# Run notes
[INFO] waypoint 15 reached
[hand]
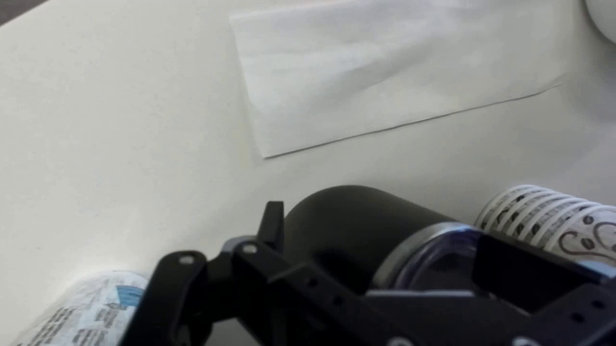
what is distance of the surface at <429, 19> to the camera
22.1 centimetres.
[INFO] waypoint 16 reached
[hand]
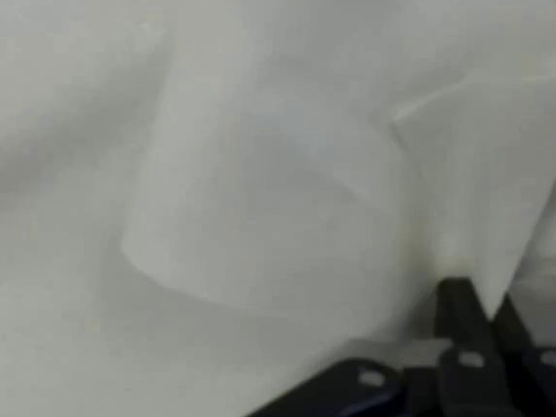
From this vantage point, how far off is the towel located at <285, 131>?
The towel located at <285, 131> sits about 14.1 centimetres away.
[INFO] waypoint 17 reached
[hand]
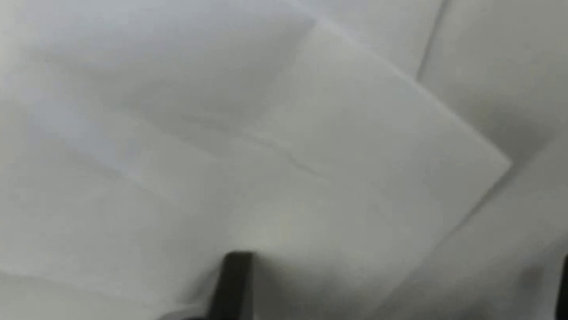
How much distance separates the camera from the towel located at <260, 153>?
14.3 centimetres from the camera.
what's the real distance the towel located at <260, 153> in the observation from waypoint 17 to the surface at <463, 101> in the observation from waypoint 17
That's roughly 5.4 centimetres.
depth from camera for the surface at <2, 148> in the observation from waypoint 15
I'd say 18.0 centimetres.
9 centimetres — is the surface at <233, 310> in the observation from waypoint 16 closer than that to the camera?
no
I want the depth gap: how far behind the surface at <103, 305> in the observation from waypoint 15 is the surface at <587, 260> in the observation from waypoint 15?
2.8 centimetres farther.
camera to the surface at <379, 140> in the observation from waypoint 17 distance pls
The depth is 14.8 centimetres.
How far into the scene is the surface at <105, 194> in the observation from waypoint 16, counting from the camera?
Maybe 14.2 centimetres.
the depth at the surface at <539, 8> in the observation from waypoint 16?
I'd estimate 13.7 centimetres.
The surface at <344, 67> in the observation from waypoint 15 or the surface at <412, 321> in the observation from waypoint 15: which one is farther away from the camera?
I think the surface at <344, 67> in the observation from waypoint 15.
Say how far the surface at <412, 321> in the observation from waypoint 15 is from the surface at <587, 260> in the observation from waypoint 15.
approx 16.9 centimetres
